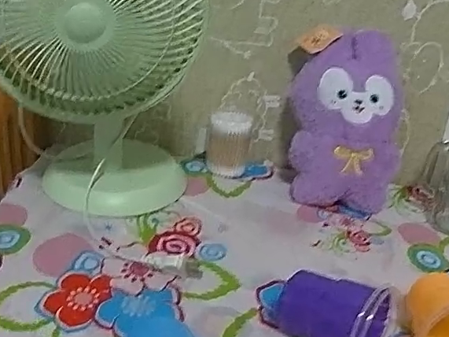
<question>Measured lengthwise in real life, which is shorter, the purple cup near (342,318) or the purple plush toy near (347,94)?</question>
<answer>the purple cup</answer>
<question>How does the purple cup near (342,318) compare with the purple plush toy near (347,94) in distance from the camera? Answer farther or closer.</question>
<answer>closer</answer>
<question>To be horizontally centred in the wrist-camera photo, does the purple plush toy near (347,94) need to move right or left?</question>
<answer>left</answer>
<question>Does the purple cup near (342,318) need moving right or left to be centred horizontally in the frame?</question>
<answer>left</answer>
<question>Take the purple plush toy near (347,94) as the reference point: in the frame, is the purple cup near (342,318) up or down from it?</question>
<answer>down</answer>
